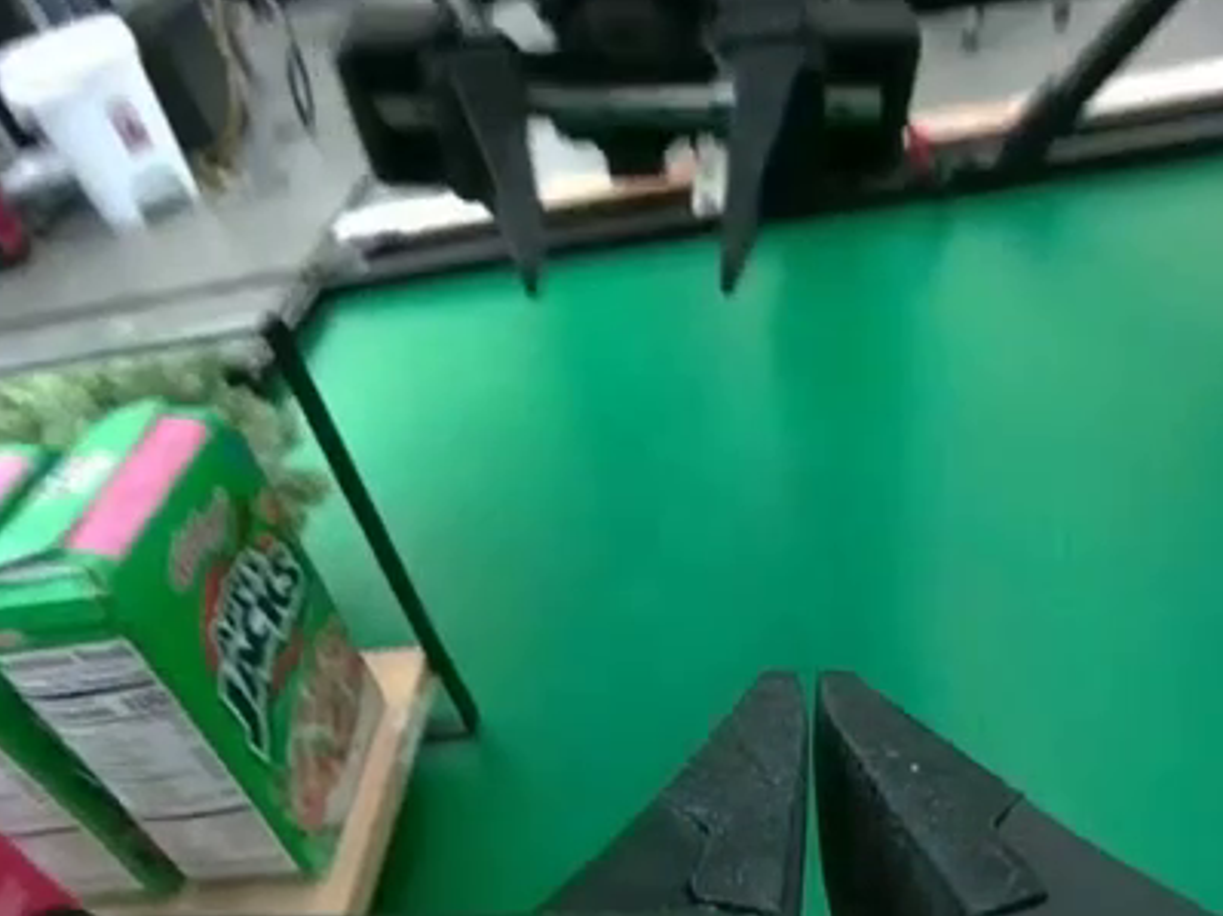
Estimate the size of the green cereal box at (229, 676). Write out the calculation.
Physical size ≈ 12.7 cm
Endpoints: (50, 477), (346, 805)
Size in pixels = √((346 - 50)² + (805 - 477)²) = 442 px
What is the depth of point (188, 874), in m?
0.288
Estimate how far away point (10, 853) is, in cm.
19.4
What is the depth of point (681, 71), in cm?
32.4
